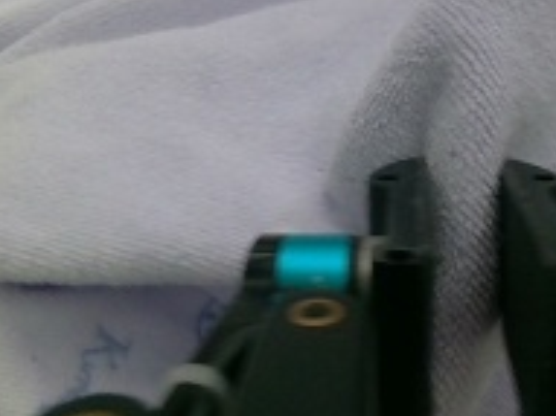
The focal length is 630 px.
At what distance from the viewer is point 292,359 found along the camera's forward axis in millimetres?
67

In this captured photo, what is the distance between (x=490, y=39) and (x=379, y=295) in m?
0.06

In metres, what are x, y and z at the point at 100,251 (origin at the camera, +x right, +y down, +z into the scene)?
(-0.045, 0.011, 0.176)

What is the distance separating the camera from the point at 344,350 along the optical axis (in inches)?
2.63

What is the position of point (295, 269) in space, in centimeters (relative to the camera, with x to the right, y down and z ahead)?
(0.3, 0.8, 8.7)

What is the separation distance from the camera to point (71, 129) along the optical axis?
0.21m

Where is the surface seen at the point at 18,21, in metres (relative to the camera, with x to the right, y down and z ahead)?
(-0.095, -0.070, 0.255)

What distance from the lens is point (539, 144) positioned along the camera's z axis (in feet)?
0.41

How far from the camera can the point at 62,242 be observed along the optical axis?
0.18 m

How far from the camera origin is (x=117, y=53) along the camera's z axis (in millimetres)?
225

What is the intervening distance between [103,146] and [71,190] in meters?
0.02

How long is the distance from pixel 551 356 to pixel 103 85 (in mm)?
177

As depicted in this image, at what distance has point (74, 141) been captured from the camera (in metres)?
0.20

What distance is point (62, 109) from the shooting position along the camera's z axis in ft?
0.70

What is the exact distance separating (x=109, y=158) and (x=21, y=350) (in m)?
0.06

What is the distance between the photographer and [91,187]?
19.0 cm

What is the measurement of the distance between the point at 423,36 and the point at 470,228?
0.04 metres

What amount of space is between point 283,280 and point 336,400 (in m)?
0.03
